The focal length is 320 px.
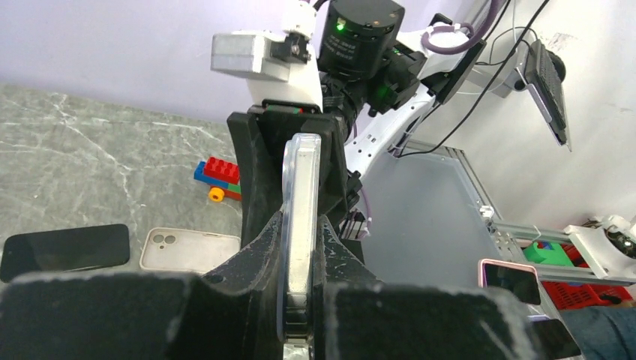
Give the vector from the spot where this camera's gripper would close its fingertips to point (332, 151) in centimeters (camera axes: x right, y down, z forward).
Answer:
(1.7, -4.0, 8.8)

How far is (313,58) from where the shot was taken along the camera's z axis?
223 millimetres

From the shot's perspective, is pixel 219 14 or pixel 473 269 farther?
pixel 473 269

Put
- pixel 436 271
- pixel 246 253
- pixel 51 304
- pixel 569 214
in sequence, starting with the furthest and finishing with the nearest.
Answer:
pixel 569 214 → pixel 436 271 → pixel 246 253 → pixel 51 304

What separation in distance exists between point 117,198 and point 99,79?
0.314m

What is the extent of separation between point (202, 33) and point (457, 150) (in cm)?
82.2

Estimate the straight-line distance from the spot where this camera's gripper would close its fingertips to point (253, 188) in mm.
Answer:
118

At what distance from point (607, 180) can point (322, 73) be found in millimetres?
1887

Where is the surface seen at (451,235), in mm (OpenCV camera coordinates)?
(317, 127, 764)

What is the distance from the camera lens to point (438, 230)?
2.491ft

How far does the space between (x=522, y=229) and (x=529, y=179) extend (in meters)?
0.718

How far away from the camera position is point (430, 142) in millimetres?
1018

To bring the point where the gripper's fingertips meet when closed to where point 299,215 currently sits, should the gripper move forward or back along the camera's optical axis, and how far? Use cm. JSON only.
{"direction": "back", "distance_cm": 4.0}

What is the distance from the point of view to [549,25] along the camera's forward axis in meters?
0.891

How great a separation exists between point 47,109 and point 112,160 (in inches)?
7.22

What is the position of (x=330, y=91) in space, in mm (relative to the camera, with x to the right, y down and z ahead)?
(12, -81, 289)

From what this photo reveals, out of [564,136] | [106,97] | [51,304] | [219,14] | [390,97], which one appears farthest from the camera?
[106,97]

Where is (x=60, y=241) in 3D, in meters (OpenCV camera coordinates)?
(-0.377, 0.087, 0.470)

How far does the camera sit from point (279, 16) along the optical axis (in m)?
0.641

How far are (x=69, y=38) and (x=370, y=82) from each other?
63.6 centimetres

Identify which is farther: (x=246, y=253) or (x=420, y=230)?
(x=420, y=230)

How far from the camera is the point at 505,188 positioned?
4.725ft

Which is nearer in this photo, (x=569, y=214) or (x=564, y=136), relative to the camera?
(x=564, y=136)

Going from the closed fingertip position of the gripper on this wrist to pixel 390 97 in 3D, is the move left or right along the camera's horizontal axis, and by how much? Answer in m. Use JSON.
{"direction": "right", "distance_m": 0.082}

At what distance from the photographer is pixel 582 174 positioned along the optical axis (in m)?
1.481

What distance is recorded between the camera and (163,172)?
2.022 feet

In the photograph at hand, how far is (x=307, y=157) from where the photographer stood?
12.1 centimetres
